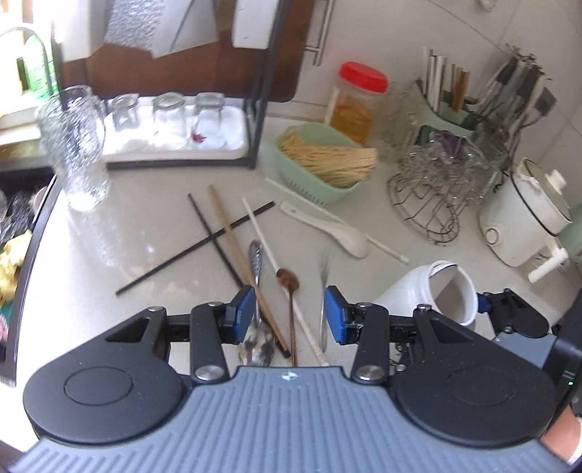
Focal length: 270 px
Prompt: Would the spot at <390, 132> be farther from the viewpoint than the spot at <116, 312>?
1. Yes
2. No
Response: 1. Yes

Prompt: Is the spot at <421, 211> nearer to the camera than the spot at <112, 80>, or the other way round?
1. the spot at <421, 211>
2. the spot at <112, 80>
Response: 2. the spot at <112, 80>

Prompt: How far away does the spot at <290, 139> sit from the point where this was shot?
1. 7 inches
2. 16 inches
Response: 2. 16 inches

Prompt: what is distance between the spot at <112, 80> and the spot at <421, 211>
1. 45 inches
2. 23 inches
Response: 2. 23 inches

